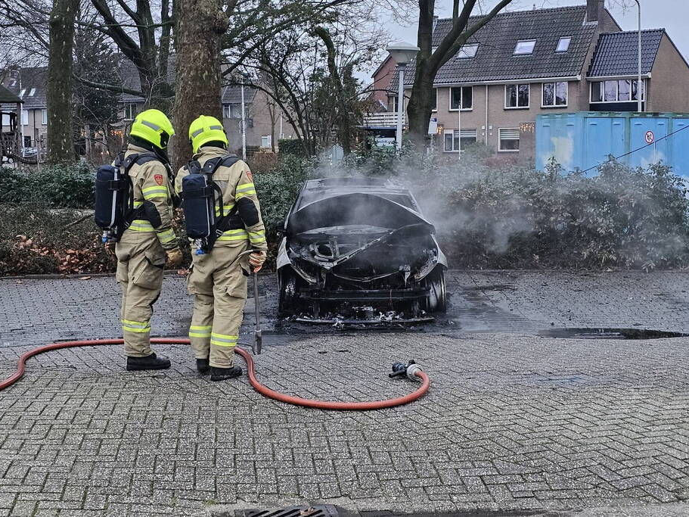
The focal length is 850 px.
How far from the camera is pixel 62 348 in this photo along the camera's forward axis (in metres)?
7.36

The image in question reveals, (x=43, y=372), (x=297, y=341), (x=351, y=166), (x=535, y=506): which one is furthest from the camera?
(x=351, y=166)

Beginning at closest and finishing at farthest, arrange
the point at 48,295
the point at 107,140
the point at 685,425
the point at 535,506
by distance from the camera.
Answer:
the point at 535,506
the point at 685,425
the point at 48,295
the point at 107,140

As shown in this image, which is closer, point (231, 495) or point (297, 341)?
point (231, 495)

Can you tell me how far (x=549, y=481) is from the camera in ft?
14.5

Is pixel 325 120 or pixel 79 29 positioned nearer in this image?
pixel 325 120

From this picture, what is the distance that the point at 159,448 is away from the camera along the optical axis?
4.74m

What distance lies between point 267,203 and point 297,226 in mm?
3776

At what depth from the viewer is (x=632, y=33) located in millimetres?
51676

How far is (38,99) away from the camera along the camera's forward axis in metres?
70.9

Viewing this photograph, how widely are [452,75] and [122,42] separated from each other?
30.8m

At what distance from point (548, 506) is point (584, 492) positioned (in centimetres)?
26

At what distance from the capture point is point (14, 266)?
1185 centimetres

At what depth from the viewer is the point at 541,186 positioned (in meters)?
12.4

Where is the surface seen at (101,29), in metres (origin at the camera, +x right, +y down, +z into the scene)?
(-7.12, -6.70, 24.82)

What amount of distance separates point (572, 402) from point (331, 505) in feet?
7.49

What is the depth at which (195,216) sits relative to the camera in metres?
6.03

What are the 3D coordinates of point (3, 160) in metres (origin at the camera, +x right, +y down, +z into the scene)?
(-11.83, -3.38, 29.31)

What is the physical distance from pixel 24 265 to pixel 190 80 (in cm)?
401

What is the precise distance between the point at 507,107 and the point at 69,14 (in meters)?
36.7

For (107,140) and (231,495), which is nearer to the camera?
(231,495)

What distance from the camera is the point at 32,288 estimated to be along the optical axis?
11.0 metres

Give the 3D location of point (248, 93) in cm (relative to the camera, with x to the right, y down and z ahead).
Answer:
(-636, -1091, 5616)
